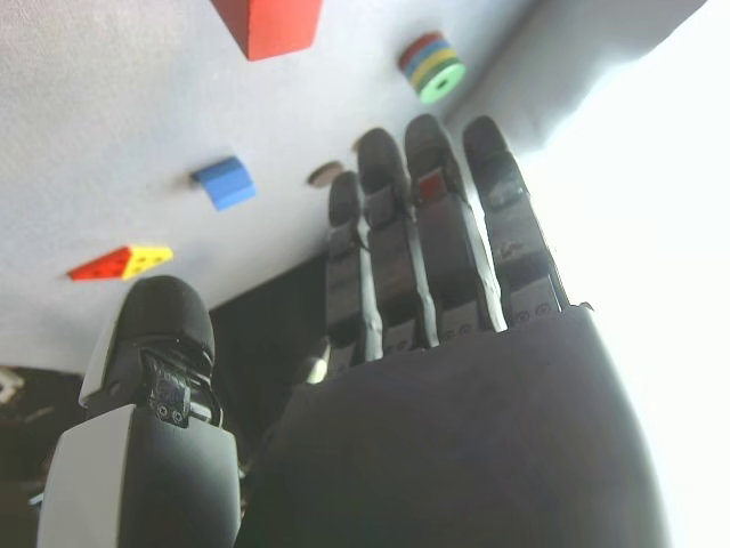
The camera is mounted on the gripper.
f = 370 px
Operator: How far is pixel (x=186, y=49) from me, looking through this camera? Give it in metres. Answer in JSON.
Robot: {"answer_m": 0.189}
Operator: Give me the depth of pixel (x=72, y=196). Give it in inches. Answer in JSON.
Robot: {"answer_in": 9.2}
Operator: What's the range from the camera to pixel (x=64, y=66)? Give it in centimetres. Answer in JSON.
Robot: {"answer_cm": 16.0}
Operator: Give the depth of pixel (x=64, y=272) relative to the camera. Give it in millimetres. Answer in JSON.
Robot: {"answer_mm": 303}
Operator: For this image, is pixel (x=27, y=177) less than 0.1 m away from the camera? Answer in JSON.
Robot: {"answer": false}
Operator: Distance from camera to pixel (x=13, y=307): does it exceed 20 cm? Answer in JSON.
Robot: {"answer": true}
